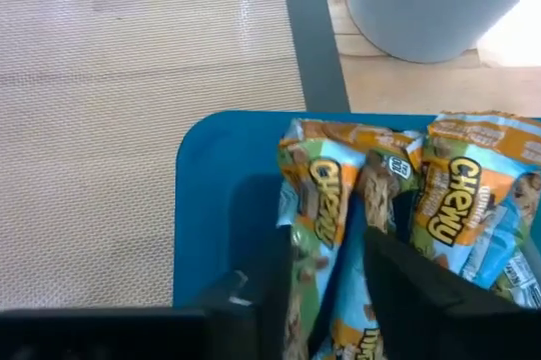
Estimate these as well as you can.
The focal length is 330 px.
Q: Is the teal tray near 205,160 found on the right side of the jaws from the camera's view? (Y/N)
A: N
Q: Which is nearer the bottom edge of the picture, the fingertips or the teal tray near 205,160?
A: The fingertips are nearer the bottom of the picture than the teal tray near 205,160.
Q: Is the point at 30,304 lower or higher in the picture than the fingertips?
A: In the picture, the point at 30,304 appears lower than the fingertips.
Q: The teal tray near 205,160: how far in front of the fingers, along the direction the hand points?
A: It's 0.012 m.
